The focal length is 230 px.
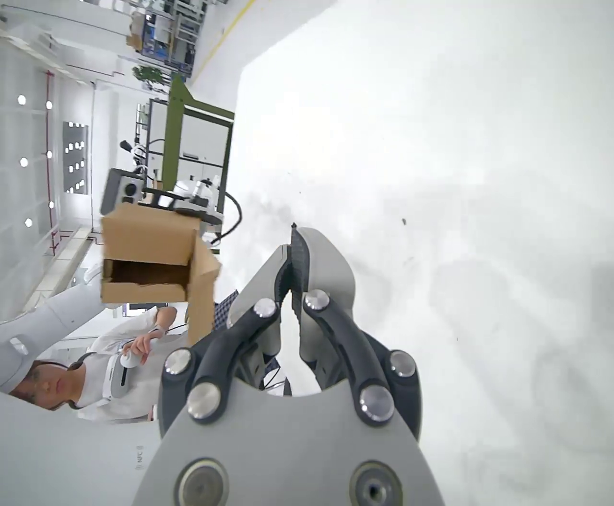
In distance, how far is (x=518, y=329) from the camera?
139mm

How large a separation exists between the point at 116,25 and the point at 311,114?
19.212 feet

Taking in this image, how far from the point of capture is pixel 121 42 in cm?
382.0

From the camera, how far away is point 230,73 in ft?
8.535

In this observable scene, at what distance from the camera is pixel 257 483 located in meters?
0.041

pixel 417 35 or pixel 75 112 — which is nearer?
pixel 417 35

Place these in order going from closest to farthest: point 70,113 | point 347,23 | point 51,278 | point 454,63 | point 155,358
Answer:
point 454,63 → point 347,23 → point 155,358 → point 51,278 → point 70,113

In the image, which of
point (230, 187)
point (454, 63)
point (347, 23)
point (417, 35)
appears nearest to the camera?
point (454, 63)

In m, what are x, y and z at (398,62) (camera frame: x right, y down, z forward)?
(0.105, -0.182, 0.220)

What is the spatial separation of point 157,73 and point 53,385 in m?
5.297

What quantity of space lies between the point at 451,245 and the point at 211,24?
16.545 feet

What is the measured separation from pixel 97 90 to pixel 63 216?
306.6 centimetres

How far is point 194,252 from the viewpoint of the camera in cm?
21.8

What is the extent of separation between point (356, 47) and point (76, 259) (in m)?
6.838

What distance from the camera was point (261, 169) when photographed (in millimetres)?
512

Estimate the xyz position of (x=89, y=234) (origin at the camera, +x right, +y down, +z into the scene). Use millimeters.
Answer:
(-4974, -125, 5328)

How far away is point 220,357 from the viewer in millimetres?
65

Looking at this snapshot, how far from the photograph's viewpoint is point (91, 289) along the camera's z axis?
0.466 metres

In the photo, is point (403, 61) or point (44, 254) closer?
point (403, 61)

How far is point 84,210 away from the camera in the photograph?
539.7cm

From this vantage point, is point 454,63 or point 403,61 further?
point 403,61

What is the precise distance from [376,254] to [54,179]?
759.8 centimetres

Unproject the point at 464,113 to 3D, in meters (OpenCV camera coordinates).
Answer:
(0.134, -0.100, 0.170)
